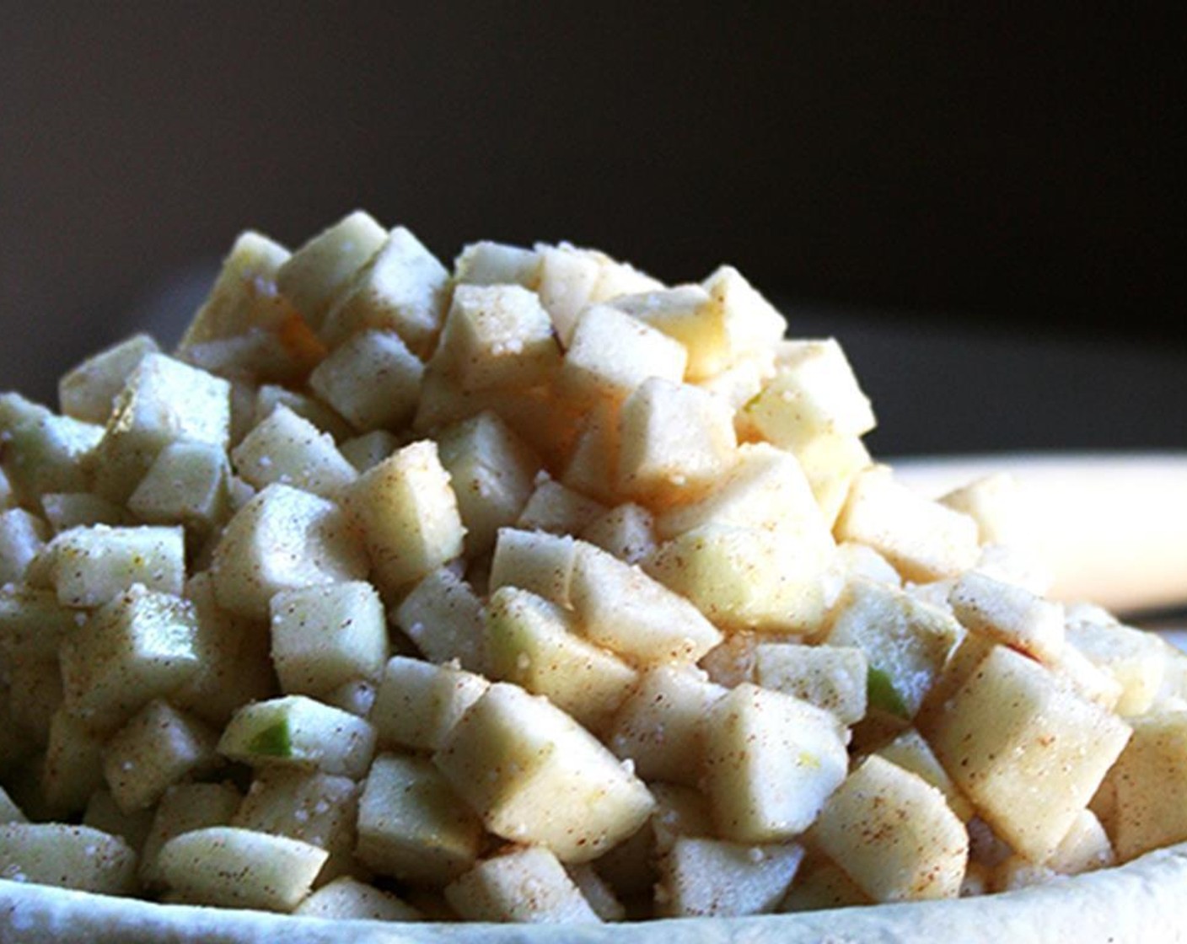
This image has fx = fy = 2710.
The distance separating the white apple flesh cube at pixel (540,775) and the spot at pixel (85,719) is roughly 5.7 cm.
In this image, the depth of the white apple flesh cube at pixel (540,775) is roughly 26.2 cm.
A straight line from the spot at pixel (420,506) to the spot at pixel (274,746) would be 3.2 cm long.
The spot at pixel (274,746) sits 27.4 cm from the camera.
